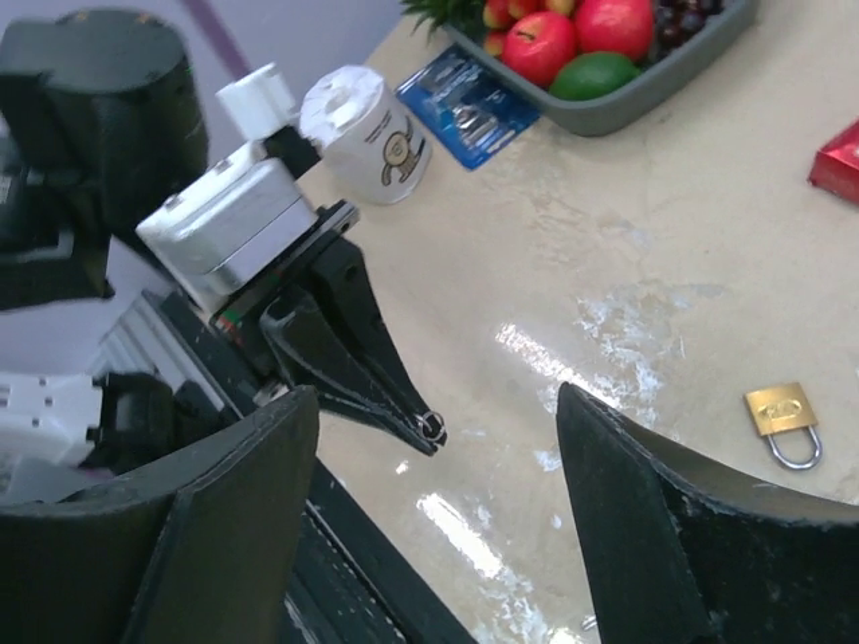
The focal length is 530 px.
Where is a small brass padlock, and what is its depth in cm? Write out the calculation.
Position in the image: (780, 409)
Edges: (771, 387), (806, 469)
Span in pixels = sqrt((806 - 771)^2 + (469 - 387)^2) = 89 px
Physical span: about 5.8 cm
Depth = focal length * physical span / span in pixels = 530 * 5.8 / 89 = 34.5 cm
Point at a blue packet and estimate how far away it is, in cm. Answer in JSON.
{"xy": [458, 99], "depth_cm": 61.3}
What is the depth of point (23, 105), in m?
0.19
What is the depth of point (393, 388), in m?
0.26
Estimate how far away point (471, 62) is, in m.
0.61
